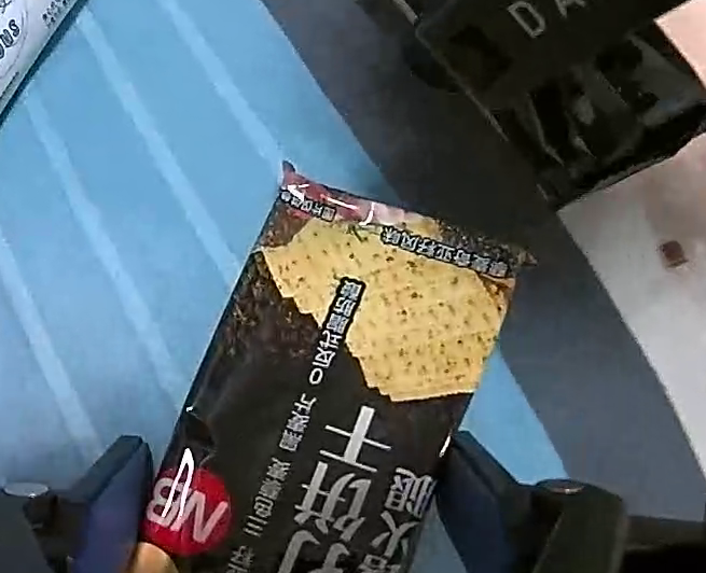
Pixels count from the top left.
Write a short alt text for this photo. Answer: A dark snack packet picturing yellow crackers sits between two gripper fingers above a blue striped surface.
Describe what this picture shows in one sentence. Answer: A gripper's two dark fingers are on either side of a shiny packet with Chinese writing and a picture of crackers, with a light blue striped surface behind it.
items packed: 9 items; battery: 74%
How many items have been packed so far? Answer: 9 items
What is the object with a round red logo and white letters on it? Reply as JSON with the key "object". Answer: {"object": "snack packet"}
Compared to the spot at (586, 190), how much farther from the lens is the spot at (494, 220)? Answer: around 34 millimeters
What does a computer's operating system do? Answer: It manages the computer's hardware and lets other programs run on it.
the depth at the black cracker packet at (363, 353)? Answer: around 152 millimeters
Give me the depth of the spot at (132, 450). Answer: around 143 millimeters
What's the z-distance of the spot at (332, 305) from the camera? Answer: around 155 millimeters
